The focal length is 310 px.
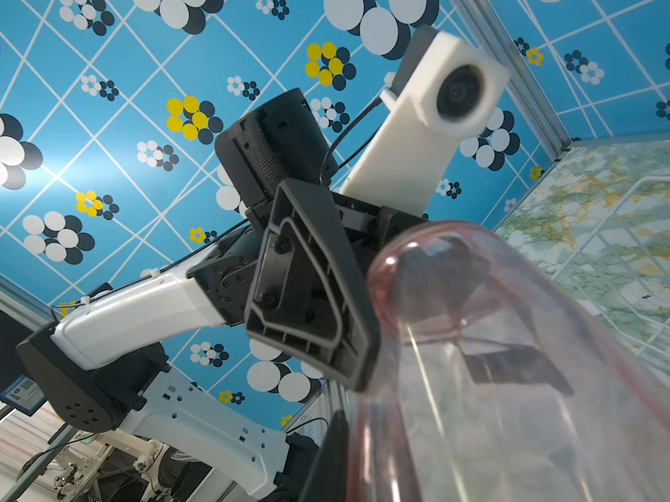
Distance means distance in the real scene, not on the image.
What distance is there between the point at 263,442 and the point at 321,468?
1.340 ft

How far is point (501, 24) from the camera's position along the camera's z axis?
1.941 feet

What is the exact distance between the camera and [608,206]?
1.469 ft

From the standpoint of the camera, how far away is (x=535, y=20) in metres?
0.530

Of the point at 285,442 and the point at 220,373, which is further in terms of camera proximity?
the point at 220,373

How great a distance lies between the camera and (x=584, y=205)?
49.0cm

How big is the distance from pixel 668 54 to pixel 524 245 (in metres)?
0.321

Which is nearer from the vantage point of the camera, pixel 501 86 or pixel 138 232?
pixel 501 86

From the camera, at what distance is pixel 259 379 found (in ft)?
2.481

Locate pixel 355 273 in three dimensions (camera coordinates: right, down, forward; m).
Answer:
(0.007, 0.007, 0.094)

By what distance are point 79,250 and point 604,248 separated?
0.929 meters

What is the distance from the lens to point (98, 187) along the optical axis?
0.628 metres

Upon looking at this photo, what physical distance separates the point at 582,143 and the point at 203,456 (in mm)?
867

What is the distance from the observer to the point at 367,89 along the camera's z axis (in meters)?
0.631

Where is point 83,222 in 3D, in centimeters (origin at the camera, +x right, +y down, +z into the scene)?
(-48.8, -5.1, 64.3)

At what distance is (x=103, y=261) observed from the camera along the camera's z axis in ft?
2.181

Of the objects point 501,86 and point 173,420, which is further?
point 173,420

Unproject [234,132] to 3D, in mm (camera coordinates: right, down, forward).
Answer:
(-64, -72, 205)

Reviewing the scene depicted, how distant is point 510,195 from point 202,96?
2.295ft

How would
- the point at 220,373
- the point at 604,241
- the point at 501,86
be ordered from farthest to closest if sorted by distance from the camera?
the point at 220,373 > the point at 604,241 > the point at 501,86

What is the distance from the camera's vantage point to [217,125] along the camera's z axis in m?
0.622

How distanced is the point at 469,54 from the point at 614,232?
0.458 m

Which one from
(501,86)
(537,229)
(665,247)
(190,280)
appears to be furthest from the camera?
(537,229)
